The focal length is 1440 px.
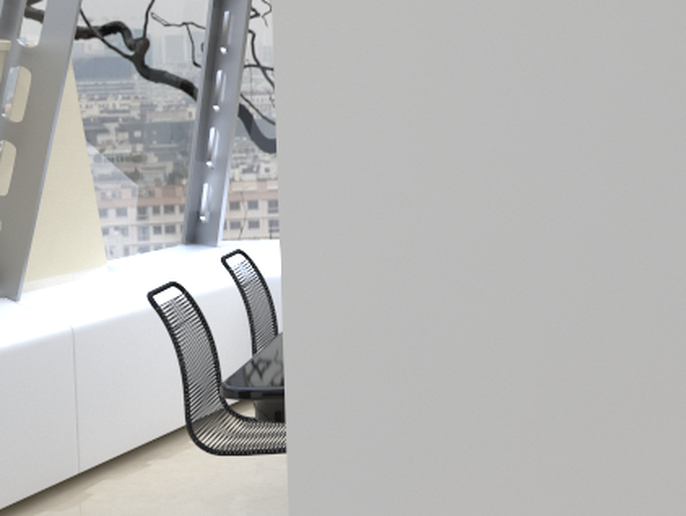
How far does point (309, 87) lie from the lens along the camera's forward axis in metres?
0.28

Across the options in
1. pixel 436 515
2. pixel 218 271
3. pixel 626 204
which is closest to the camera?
pixel 626 204

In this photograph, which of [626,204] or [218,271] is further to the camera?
[218,271]

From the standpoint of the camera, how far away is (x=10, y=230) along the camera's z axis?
5756mm

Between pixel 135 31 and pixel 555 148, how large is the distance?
21.1 feet

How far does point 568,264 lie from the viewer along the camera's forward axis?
270mm

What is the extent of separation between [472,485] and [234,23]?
688 cm

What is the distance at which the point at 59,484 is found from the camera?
5.82 meters

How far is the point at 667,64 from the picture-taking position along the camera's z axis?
26cm

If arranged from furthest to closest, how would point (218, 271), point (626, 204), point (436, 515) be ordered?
point (218, 271) > point (436, 515) > point (626, 204)

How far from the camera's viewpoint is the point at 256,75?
7305 millimetres

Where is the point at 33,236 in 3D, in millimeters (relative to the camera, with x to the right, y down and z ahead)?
(-1287, -92, 6203)

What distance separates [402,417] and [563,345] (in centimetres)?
4

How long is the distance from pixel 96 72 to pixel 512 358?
6247 millimetres

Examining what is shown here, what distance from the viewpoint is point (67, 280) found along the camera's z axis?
6.28 meters

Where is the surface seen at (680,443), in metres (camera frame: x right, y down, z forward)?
(0.06, 0.03, 0.27)

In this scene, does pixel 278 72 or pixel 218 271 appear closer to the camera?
pixel 278 72

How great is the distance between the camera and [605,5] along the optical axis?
0.86 ft

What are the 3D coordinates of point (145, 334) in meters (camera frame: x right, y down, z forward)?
(-0.82, 0.32, 6.18)

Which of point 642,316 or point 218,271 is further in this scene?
point 218,271

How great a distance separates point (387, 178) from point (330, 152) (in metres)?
0.01

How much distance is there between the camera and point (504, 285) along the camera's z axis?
274 millimetres
